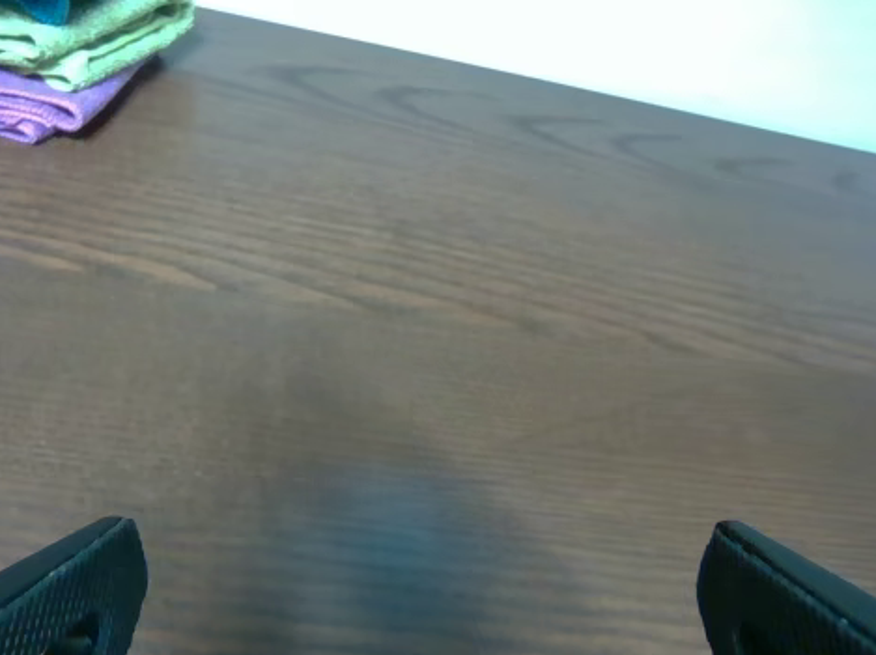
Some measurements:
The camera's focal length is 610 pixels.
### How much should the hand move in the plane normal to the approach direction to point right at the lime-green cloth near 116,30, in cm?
The gripper should go 19.3 centimeters left and 7.9 centimeters up.

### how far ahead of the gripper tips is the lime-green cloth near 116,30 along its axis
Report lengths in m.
0.361 meters ahead.

